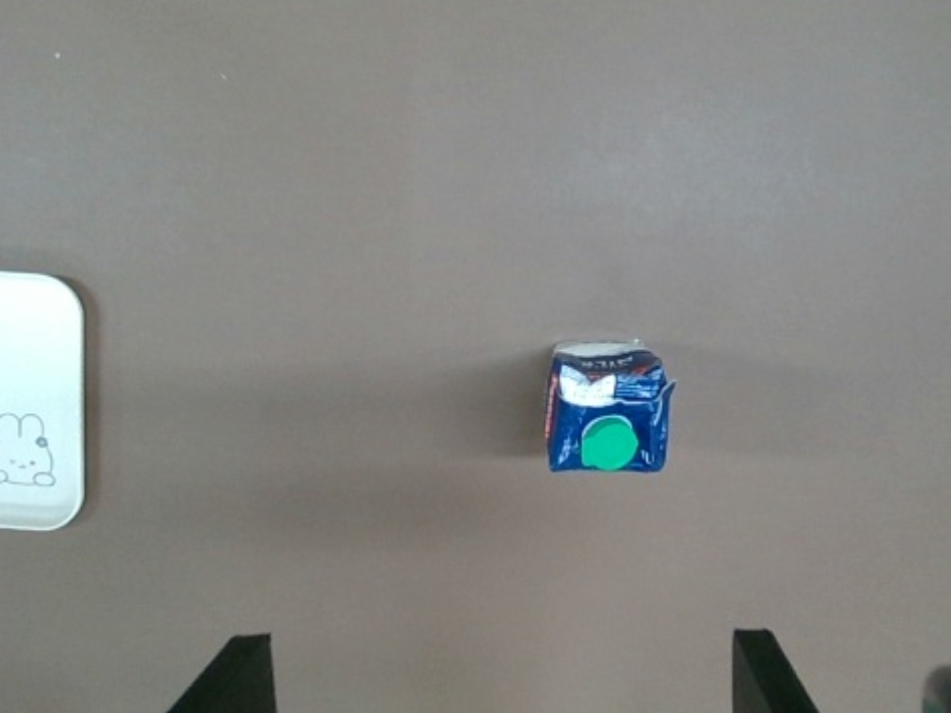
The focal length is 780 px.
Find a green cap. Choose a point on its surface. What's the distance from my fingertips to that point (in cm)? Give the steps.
Where the fingertips would meet: at (503, 643), depth ~ 16.4 cm
Green cap: at (610, 442), depth ~ 45.6 cm
Ahead = object depth - fingertip depth = 45.6 - 16.4 = 29.2 cm
Right of the fingertips ~ 4.4 cm
Down from the fingertips ~ -1.2 cm
Total distance = sqrt(ahead**2 + right**2 + down**2) = sqrt(29.2**2 + 4.4**2 + (-1.2)**2) = 29.6 cm
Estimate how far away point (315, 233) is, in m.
0.639
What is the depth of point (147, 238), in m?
0.639
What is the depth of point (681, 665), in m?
0.692
